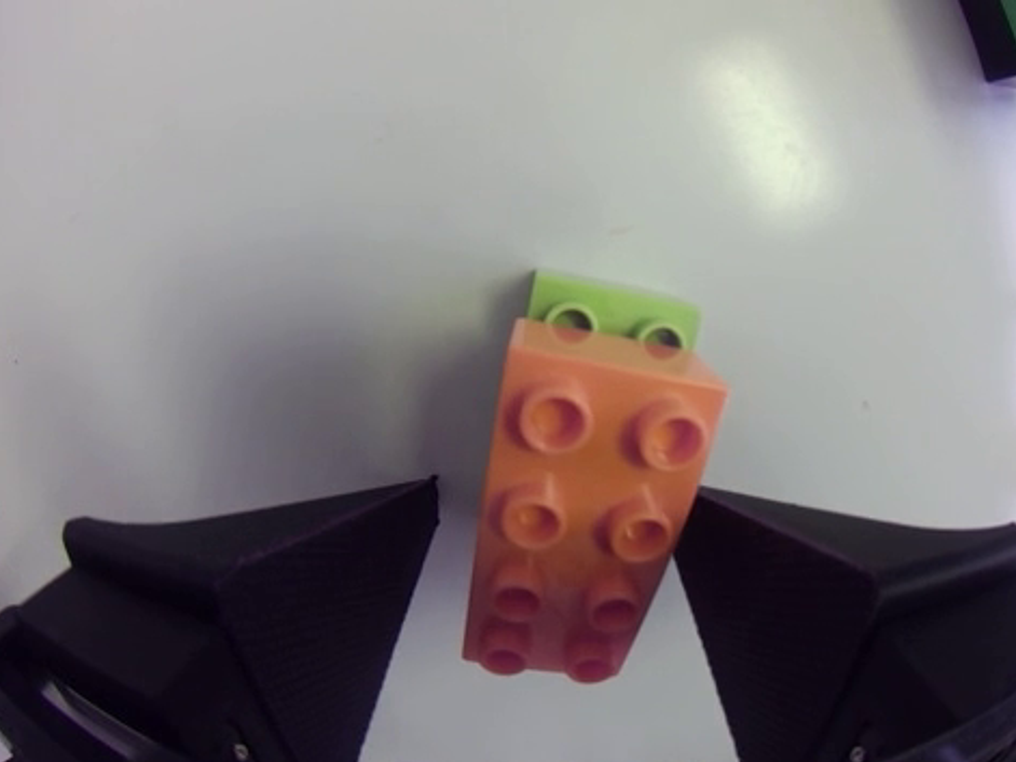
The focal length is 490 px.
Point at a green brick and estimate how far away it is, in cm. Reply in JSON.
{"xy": [615, 307], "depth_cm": 10.3}
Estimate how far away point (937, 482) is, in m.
0.121
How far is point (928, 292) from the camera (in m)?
0.105
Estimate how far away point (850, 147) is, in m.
0.095
